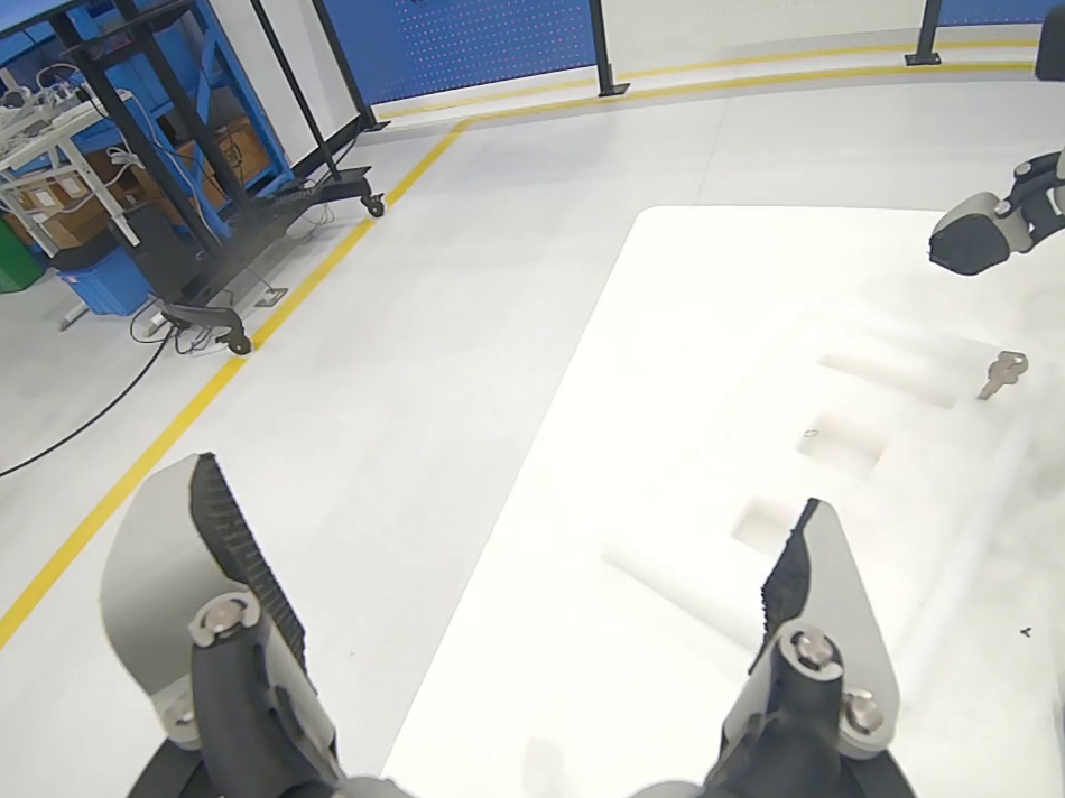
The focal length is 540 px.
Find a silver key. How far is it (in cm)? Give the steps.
Position in the image: (1009, 364)
Opposite edges: (982, 399), (1019, 353)
Size in the image = √((1019 − 982)² + (399 − 353)²) = 59 px
Physical size ≈ 3.8 cm
Distance = focal length × physical size / size in the image = 540 × 3.8 / 59 = 34.8 cm
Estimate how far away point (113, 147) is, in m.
2.023
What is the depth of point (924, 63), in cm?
217.3
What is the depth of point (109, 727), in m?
1.068
